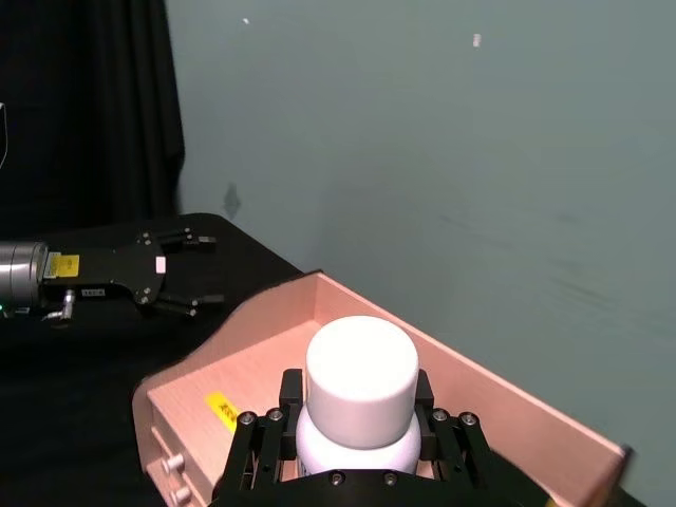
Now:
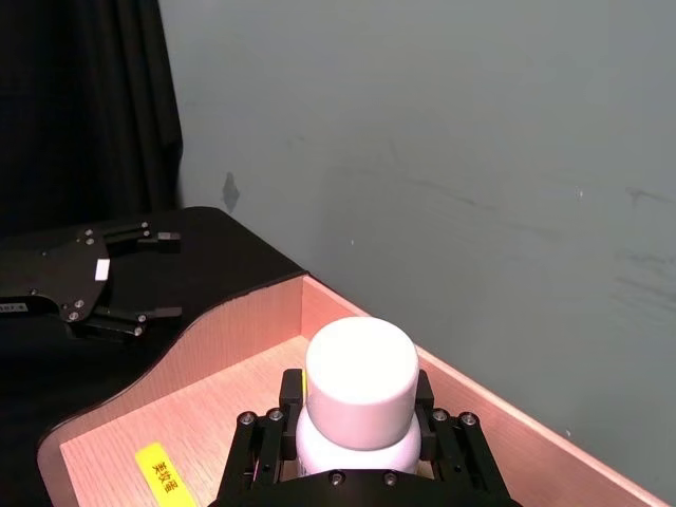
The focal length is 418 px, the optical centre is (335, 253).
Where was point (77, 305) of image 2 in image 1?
[146, 292]
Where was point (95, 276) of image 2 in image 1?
[156, 269]
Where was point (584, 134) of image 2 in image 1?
[527, 172]
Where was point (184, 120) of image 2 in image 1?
[187, 135]
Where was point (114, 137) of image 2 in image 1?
[122, 148]
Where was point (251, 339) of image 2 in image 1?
[278, 321]
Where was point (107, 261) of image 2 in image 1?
[163, 258]
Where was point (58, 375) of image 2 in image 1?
[105, 354]
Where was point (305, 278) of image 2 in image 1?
[319, 275]
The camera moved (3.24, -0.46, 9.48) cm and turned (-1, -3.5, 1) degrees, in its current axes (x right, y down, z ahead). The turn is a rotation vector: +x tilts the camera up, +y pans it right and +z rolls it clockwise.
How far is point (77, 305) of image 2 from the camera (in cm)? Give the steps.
Same point in image 1: (146, 292)
Lens distortion: small
Without the rotation = (146, 292) rotated by (1, 3.5, -1) degrees = (177, 287)
Parallax in x = 177 - 77 = 100 px
Pixels from centre = 177 - 335 = -158 px
Depth = (focal length * move right - pixels from centre * move ahead) / parallax = (418 * 3.24 - (-158) * 9.48) / 100 = (1354.32 - (-1497.84)) / 100 = 2852.16 / 100 = 28.5 cm
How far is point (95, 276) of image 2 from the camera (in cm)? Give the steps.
Same point in image 1: (156, 269)
Lens distortion: small
Without the rotation = (156, 269) rotated by (1, 3.5, -1) degrees = (186, 264)
Parallax in x = 186 - 95 = 91 px
Pixels from centre = 186 - 335 = -149 px
Depth = (focal length * move right - pixels from centre * move ahead) / parallax = (418 * 3.24 - (-149) * 9.48) / 91 = (1354.32 - (-1412.52)) / 91 = 2766.84 / 91 = 30.4 cm
